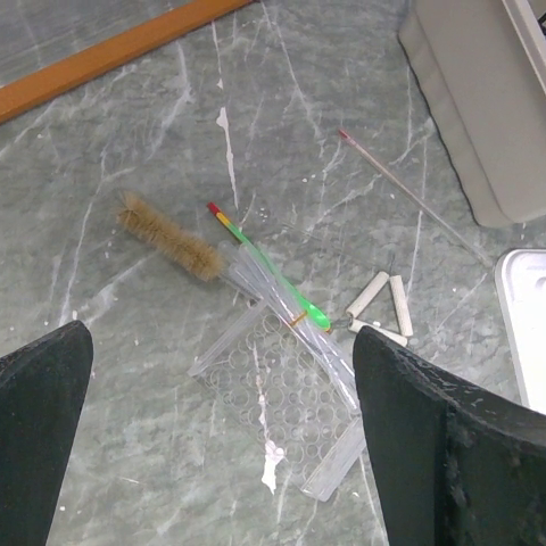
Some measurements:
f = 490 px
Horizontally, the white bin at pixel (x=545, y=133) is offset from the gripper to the right.
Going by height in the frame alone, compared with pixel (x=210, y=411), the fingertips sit higher.
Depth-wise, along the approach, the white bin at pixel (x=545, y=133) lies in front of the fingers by 10.1 in.
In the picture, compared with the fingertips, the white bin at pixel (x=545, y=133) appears higher.
